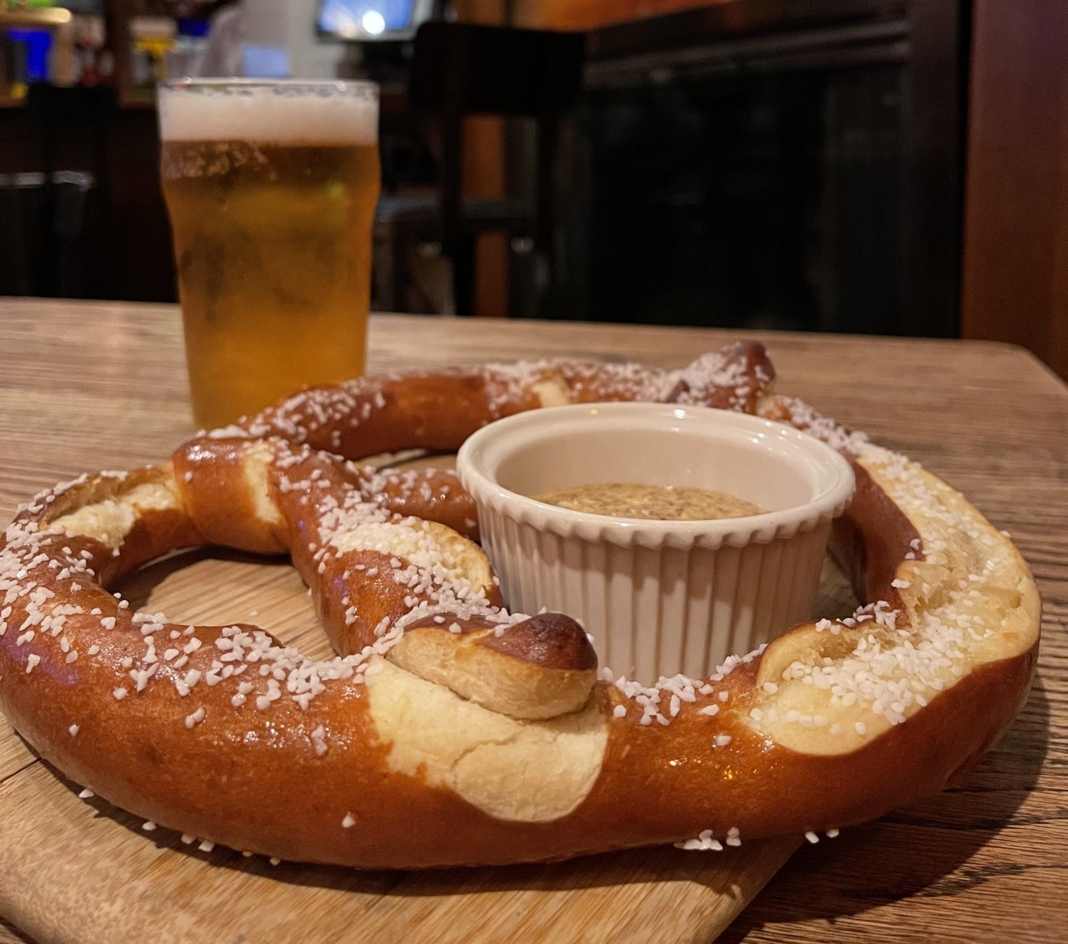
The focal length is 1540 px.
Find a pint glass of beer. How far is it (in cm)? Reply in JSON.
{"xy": [268, 233], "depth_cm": 55.2}
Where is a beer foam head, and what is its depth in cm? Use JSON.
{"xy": [270, 111], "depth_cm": 53.0}
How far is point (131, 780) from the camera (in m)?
0.359
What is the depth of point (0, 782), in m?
0.378
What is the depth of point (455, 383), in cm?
54.6
